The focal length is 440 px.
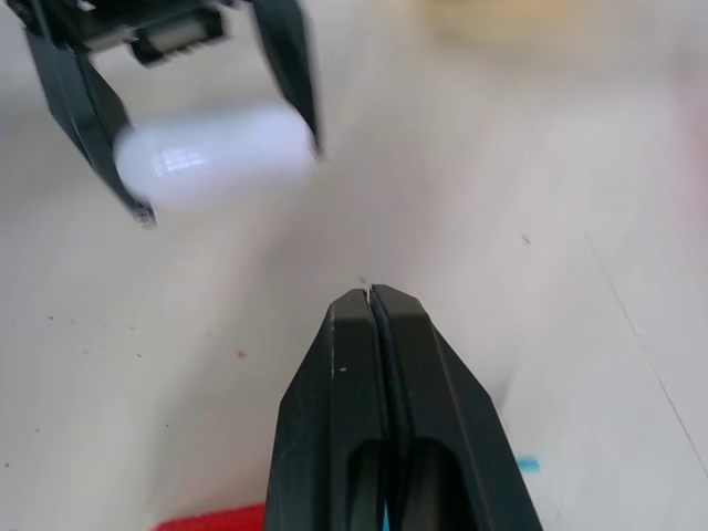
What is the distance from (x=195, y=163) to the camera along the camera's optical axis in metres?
0.11

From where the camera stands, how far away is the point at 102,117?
0.12m

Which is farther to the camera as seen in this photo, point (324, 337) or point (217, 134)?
point (217, 134)

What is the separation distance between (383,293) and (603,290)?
0.21 metres

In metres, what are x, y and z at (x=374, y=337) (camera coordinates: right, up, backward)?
(0.004, -0.012, -0.073)

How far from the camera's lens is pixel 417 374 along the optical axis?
6.5cm

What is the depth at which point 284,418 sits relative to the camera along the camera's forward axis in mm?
63

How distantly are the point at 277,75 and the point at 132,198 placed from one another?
0.197 feet

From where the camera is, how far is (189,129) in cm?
11.2

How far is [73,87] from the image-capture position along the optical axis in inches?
4.80

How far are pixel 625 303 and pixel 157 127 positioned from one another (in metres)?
0.26

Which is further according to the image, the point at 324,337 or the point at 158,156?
the point at 158,156

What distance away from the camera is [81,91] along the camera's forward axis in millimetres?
123

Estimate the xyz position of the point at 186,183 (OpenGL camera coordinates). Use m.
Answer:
(-0.042, 0.021, -0.113)

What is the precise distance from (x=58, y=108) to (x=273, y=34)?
6.7 cm

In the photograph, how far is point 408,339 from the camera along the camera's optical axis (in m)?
0.07

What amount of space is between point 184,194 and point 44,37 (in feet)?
0.20

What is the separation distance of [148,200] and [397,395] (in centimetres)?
8.5

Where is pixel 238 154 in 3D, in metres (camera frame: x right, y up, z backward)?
(-0.028, 0.029, -0.113)

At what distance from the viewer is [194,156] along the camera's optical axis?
11.1 centimetres
